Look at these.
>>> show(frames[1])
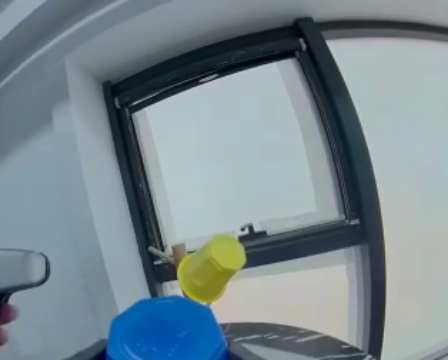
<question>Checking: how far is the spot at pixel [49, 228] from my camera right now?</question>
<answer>Depth: 581 millimeters.</answer>
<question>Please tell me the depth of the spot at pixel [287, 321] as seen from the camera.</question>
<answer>Maybe 831 millimeters.</answer>
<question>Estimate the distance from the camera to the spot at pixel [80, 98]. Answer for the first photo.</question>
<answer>Close to 692 millimeters.</answer>
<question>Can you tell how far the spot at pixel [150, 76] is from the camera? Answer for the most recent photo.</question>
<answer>It's roughly 939 millimeters from the lens.</answer>
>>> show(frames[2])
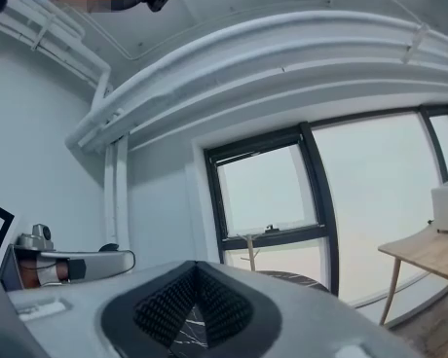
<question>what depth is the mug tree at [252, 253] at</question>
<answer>Around 651 millimeters.</answer>
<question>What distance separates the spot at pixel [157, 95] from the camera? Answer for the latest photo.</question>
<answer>Its depth is about 890 millimeters.</answer>
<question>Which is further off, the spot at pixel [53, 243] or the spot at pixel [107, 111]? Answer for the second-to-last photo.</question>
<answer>It would be the spot at pixel [107, 111].</answer>
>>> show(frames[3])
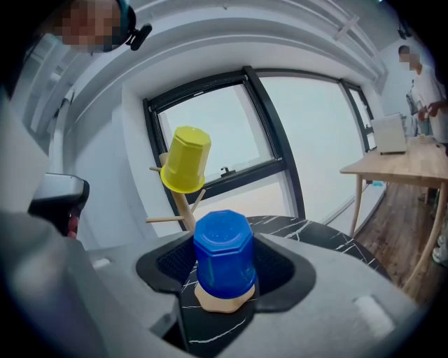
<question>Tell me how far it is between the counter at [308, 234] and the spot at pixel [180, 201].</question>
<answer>Approximately 371 millimeters.</answer>
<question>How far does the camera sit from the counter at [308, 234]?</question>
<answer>Close to 256 millimeters.</answer>
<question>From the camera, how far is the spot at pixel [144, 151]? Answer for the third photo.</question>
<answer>It's roughly 569 millimeters from the lens.</answer>
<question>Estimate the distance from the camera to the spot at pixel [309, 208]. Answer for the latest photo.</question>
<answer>Around 834 millimeters.</answer>
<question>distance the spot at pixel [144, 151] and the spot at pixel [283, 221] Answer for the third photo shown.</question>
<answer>Somewhere around 851 millimeters.</answer>
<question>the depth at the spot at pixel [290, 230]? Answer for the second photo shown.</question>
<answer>It's 1148 millimeters away.</answer>
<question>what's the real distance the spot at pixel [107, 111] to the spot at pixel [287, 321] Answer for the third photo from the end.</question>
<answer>Somewhere around 1237 millimeters.</answer>
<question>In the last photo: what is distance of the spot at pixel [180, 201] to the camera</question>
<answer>I'd say 179 millimeters.</answer>
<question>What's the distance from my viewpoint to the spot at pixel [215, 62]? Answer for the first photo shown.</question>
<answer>I'd say 906 millimeters.</answer>
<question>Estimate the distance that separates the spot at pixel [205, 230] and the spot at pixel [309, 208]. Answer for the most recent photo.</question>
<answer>The distance is about 1128 millimeters.</answer>
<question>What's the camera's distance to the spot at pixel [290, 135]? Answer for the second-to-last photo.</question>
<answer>1259 millimeters.</answer>
